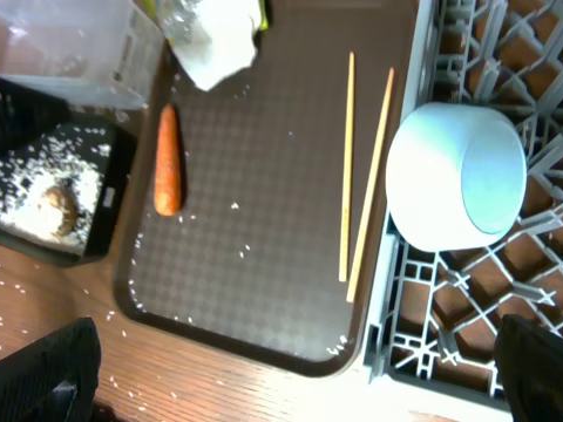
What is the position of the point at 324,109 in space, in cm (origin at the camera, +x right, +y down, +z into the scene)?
(4.6, -10.9, 40.5)

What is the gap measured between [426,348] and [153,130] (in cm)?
39.3

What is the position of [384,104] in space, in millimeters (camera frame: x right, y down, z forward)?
(105, -108, 380)

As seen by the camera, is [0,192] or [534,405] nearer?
[534,405]

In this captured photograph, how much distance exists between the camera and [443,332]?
0.32m

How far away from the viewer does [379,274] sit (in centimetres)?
27.1

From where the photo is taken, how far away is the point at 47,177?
1.751 feet

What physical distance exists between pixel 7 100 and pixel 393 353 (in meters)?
0.35

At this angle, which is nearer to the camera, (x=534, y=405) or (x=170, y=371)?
(x=534, y=405)

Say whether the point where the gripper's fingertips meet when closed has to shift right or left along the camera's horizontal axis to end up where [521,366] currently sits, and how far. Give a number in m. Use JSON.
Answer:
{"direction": "right", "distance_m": 0.047}

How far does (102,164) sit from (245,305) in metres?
0.27

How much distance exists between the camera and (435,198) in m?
0.25

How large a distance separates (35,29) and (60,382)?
67.6 cm

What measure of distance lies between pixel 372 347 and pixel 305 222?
0.15 m

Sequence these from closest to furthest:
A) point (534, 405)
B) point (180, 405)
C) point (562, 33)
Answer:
point (534, 405) → point (562, 33) → point (180, 405)

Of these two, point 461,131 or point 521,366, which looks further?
point 461,131

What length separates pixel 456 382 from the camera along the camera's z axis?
0.33 metres

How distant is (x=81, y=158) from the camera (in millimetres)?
517

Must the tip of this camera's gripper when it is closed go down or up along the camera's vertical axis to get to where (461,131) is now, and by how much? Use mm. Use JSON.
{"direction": "up", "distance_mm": 87}

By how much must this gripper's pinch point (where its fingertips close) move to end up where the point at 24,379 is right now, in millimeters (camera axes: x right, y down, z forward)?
(-51, -4, -24)

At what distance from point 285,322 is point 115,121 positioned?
1.117 ft

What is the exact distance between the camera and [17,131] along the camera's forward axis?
25.3 cm

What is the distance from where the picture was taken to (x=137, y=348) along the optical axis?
17.76 inches

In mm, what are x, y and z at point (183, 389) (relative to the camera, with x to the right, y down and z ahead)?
(-107, 197, 424)

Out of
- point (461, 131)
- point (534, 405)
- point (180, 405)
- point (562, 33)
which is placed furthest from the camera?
point (180, 405)

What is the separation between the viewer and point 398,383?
0.32m

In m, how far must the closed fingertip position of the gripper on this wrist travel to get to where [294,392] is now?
0.32
